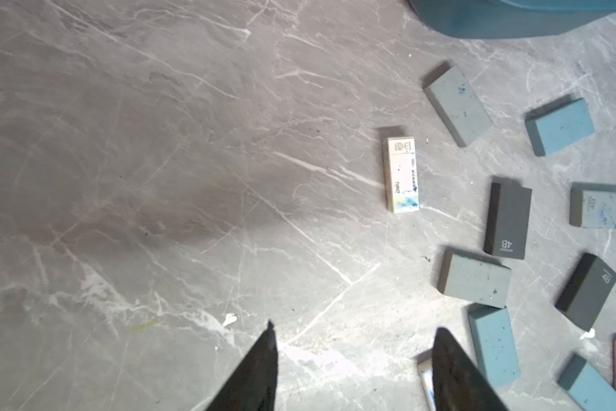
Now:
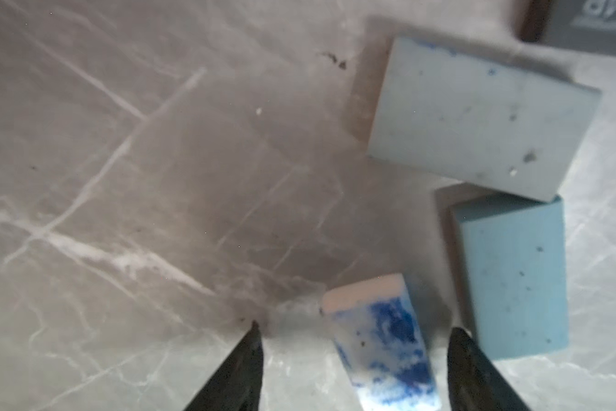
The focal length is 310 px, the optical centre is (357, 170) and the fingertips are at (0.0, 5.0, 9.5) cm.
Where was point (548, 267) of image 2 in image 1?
[507, 336]
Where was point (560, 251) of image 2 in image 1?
[510, 329]
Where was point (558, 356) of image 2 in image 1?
[518, 386]
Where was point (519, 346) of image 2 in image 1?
[504, 378]
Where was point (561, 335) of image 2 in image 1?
[518, 369]
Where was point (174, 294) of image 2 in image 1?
[342, 378]
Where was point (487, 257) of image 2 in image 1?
[486, 334]
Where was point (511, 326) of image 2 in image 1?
[499, 367]
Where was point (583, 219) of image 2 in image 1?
[514, 315]
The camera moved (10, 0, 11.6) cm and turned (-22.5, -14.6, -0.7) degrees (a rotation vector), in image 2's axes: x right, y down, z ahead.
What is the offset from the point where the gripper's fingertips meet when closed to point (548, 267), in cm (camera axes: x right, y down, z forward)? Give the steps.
In image 1: (507, 336)
Lens distortion: small, but non-square pixels can throw off triangulation
Estimated depth ≈ 7.8 cm
Right of the camera = (x − centre x) × depth / focal length = (548 − 357) × 7.8 / 310 = 4.8 cm
Down from the camera = (y − centre y) × depth / focal length = (267 − 170) × 7.8 / 310 = 2.4 cm
From the fingertips = (right, down, depth) − fingertips = (4.8, 2.4, 7.8) − (0.0, 5.0, 9.5) = (4.8, -2.6, -1.7) cm
Between the fingers? no
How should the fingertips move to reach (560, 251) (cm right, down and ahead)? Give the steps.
In image 1: (510, 329)
Lens distortion: small, but non-square pixels can throw off triangulation
Estimated depth ≈ 7.6 cm
Right of the camera = (x − centre x) × depth / focal length = (560 − 357) × 7.6 / 310 = 5.0 cm
Down from the camera = (y − centre y) × depth / focal length = (251 − 170) × 7.6 / 310 = 2.0 cm
From the fingertips = (right, down, depth) − fingertips = (5.0, 2.0, 7.6) − (0.0, 5.0, 9.5) = (5.0, -3.0, -1.9) cm
Between the fingers? no
